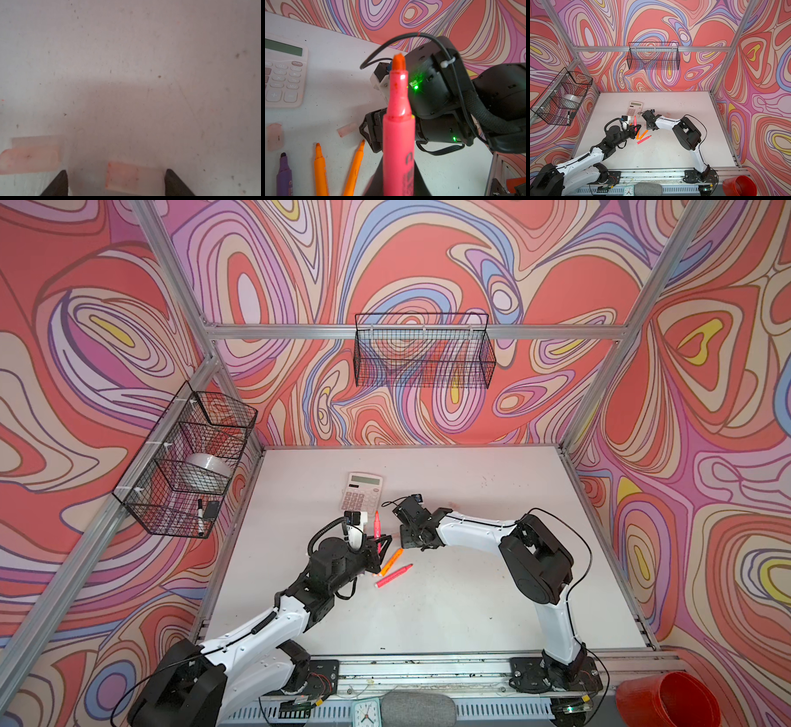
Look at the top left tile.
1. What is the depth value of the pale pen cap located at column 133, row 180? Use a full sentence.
The pale pen cap located at column 133, row 180 appears at a camera distance of 101 millimetres.
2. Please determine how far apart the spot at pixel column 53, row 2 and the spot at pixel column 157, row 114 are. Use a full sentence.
Taking depth into account, the spot at pixel column 53, row 2 and the spot at pixel column 157, row 114 are 104 millimetres apart.
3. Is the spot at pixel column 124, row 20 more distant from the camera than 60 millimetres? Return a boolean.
True
